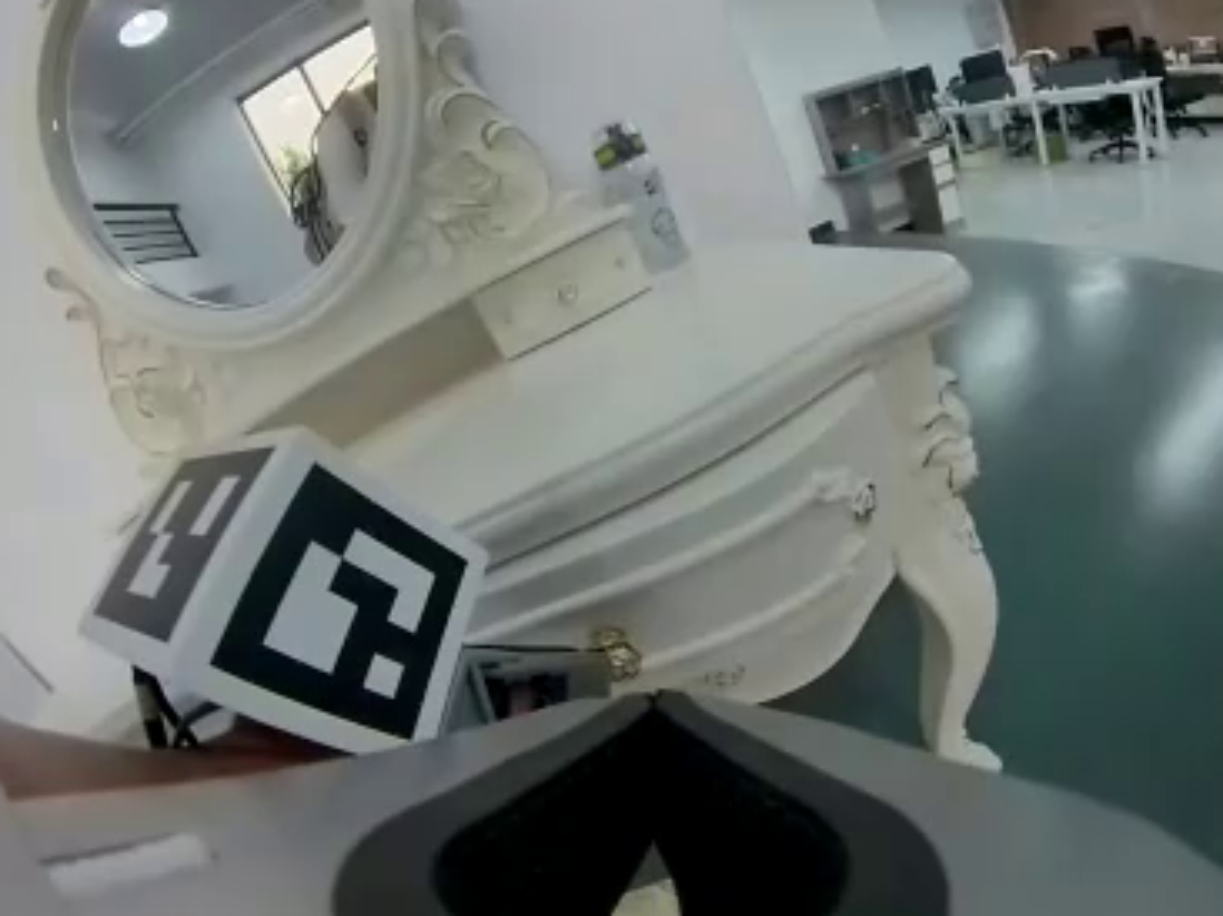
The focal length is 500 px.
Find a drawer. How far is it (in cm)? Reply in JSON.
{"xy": [593, 275], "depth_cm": 47.5}
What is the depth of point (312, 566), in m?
0.098
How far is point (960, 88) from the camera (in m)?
4.244
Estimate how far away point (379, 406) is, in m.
0.499
